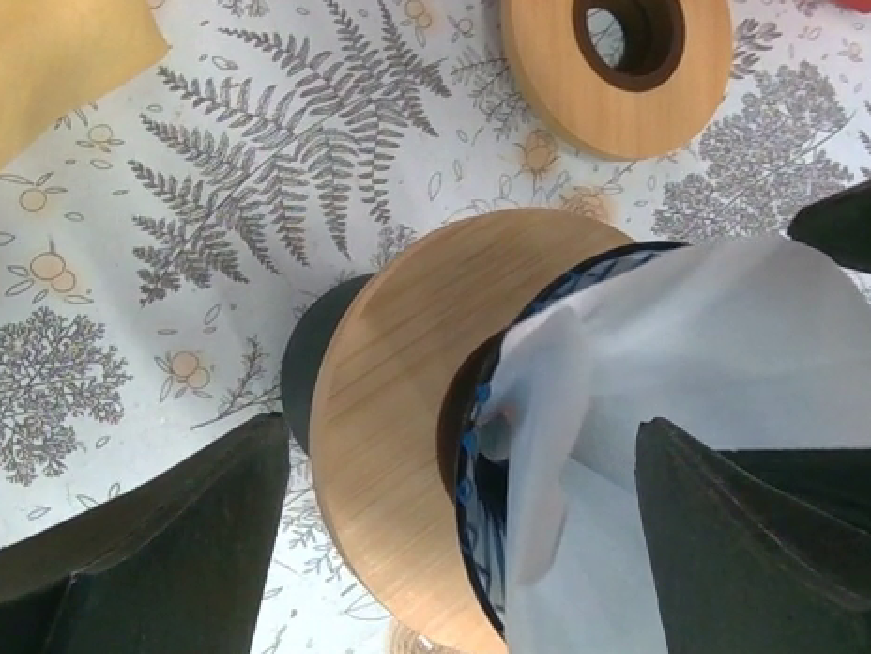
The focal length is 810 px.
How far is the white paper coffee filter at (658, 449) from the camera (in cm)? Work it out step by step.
Real span: about 9.4 cm
Edge pixels: (510, 652), (808, 246)
Span in the image = sqrt((808 - 510)^2 + (652 - 246)^2) = 504 px
Distance from the camera = focal length * real span / span in the image = 810 * 9.4 / 504 = 15.1 cm
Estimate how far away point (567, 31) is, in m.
0.351
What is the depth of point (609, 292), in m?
0.141
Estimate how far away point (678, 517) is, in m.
0.120
